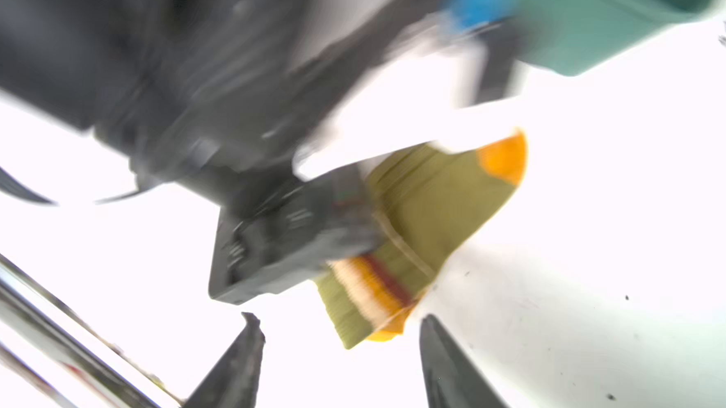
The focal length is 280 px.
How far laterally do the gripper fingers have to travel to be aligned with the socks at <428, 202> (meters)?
0.068 m to the right.

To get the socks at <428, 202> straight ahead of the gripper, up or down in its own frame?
Down.

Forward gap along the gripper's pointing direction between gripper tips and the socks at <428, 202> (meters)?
Approximately 0.119 m.

